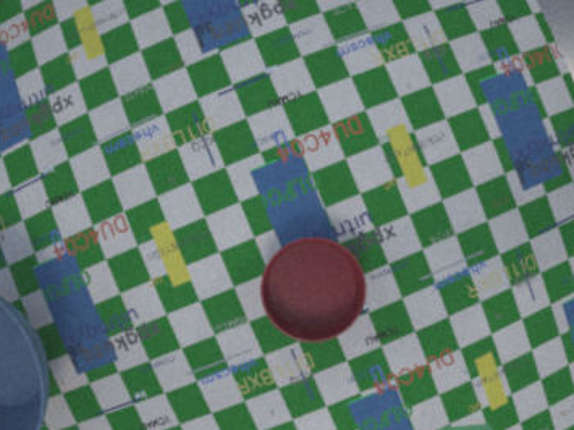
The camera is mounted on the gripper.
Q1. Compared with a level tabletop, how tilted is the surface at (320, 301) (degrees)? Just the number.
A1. 0

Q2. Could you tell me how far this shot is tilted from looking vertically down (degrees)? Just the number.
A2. 1

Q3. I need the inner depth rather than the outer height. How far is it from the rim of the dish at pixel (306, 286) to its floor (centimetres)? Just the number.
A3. 2.2

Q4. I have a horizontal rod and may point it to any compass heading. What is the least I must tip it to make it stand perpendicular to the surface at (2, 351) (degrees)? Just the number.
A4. 90

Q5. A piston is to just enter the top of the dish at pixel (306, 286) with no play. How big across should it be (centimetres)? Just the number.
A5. 6.2

